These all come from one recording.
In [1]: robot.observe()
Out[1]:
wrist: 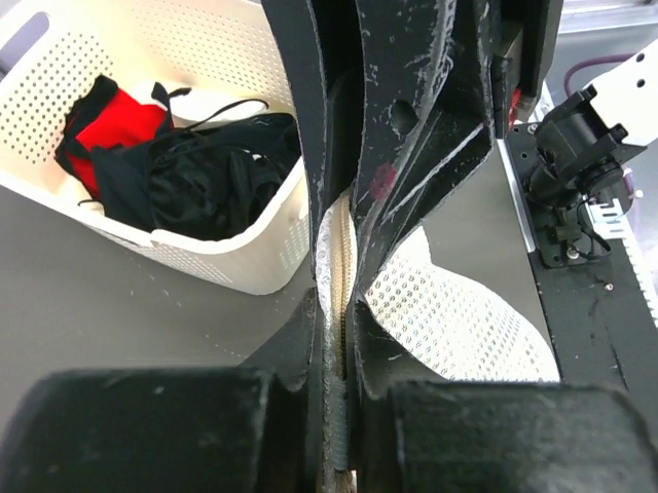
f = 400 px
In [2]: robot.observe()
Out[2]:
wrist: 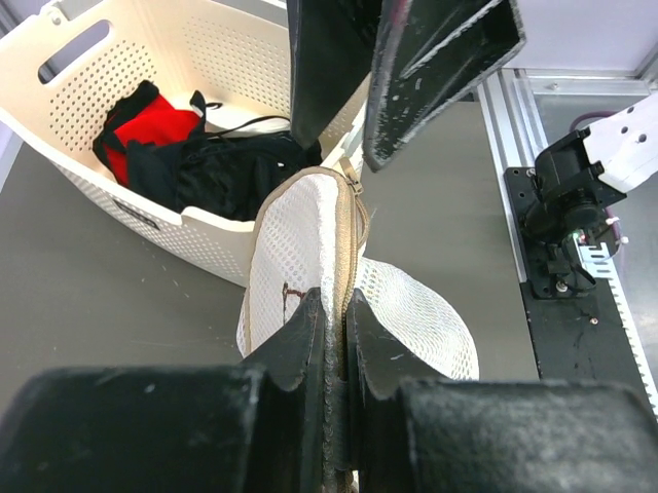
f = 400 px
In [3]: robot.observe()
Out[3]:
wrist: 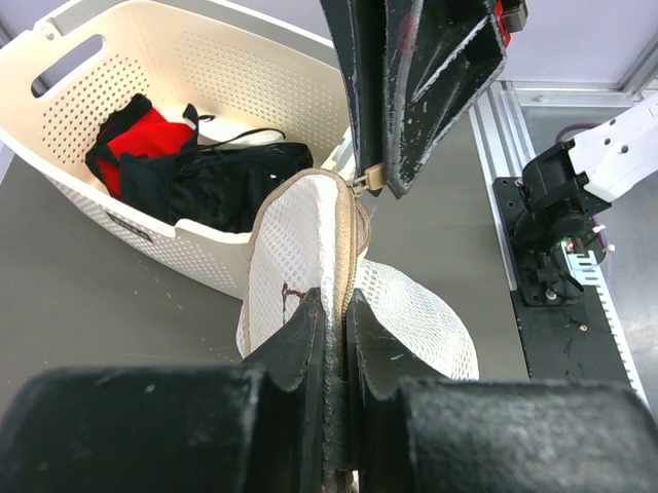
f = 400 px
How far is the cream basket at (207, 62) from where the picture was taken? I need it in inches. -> around 21.6 inches
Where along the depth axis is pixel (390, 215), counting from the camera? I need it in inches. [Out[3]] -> around 22.2 inches
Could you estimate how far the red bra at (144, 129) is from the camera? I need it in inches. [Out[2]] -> around 20.5 inches
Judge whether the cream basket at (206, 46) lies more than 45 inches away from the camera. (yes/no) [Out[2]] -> no
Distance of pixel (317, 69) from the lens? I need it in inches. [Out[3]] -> around 18.4 inches
